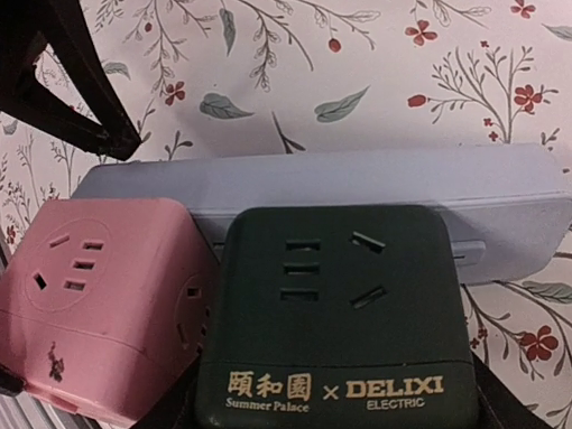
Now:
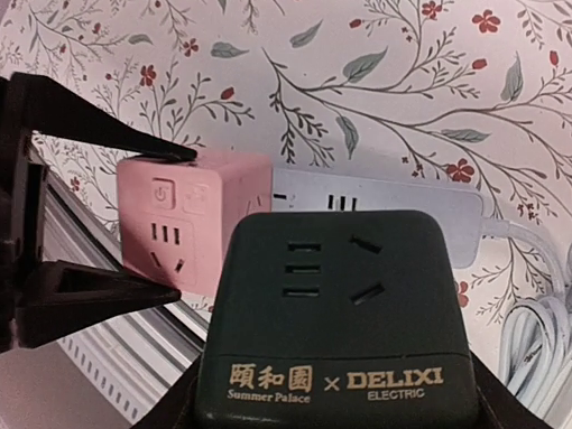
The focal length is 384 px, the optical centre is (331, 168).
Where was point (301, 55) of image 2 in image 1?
[328, 134]
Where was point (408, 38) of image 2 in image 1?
[492, 136]
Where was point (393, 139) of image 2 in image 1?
hidden
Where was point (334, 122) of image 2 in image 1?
hidden
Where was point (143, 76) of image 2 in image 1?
hidden
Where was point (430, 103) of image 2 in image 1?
hidden
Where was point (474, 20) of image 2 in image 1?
out of view
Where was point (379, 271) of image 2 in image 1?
on the gripper
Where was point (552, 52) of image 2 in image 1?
out of view
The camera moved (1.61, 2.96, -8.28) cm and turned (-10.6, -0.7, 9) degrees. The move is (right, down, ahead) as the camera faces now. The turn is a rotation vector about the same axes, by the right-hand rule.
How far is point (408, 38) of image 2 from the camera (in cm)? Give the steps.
Match in image 1: (492, 136)
Lens distortion: too large to triangulate
Depth by eye ~ 22.7 cm
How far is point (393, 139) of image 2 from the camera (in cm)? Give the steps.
Match in image 1: hidden, so can't triangulate
Depth by eye ~ 22.8 cm
